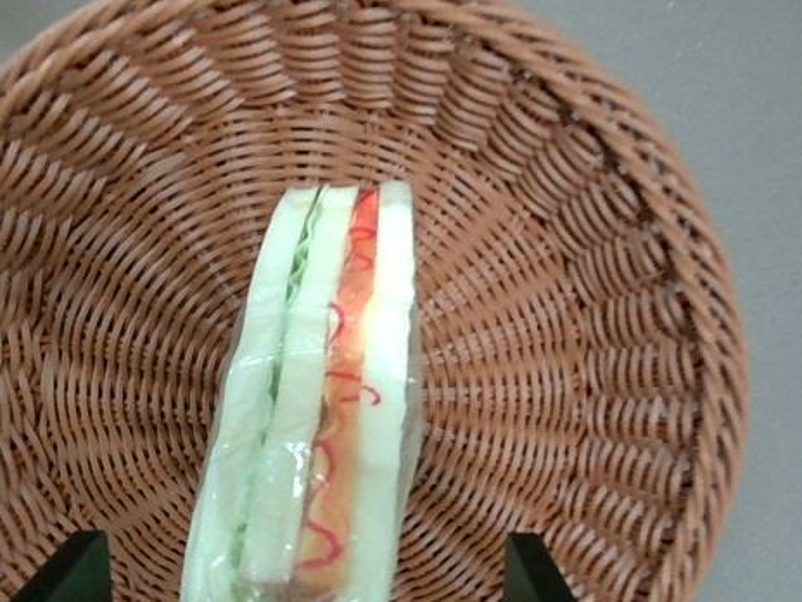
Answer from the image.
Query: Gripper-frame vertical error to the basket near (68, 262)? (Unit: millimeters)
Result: 61mm up
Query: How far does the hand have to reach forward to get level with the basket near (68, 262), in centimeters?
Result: 10.9cm
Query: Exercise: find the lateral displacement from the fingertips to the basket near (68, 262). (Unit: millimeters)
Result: 102mm left
